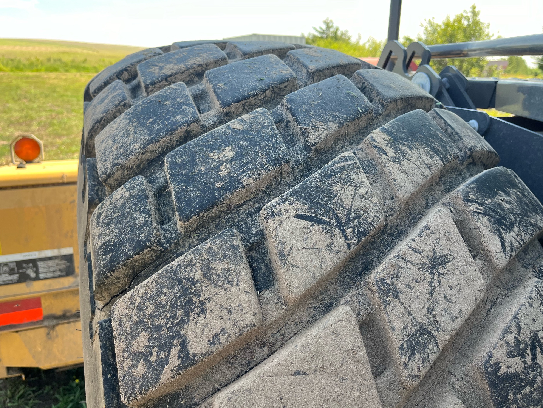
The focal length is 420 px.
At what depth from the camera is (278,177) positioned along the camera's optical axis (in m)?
0.78

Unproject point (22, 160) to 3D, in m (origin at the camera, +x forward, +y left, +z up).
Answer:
(1.88, 1.12, 0.20)

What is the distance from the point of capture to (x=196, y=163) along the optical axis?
78cm

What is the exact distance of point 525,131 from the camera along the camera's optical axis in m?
1.03

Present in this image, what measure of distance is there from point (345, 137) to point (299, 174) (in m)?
0.14

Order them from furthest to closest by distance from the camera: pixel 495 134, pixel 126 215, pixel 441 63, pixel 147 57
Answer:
pixel 441 63
pixel 147 57
pixel 495 134
pixel 126 215

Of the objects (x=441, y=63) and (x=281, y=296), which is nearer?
(x=281, y=296)

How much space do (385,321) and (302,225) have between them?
188 mm

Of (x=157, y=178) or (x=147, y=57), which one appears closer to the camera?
(x=157, y=178)

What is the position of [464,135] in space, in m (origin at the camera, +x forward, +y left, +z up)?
(0.90, -0.41, 0.14)

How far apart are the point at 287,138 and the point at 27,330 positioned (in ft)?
5.29

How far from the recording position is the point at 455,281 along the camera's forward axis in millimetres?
687

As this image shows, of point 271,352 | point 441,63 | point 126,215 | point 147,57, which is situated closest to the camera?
point 271,352

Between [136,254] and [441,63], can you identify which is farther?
[441,63]

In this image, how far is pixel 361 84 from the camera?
1.00 meters

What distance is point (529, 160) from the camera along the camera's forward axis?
102 cm

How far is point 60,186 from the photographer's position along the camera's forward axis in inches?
69.8

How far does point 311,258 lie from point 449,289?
0.75ft

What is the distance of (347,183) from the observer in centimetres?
73

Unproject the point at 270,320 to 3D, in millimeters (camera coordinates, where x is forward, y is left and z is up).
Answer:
(642, 1, -176)

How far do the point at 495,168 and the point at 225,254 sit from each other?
1.86ft

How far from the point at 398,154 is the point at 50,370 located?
2.16 metres

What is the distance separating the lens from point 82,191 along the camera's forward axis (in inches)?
46.6
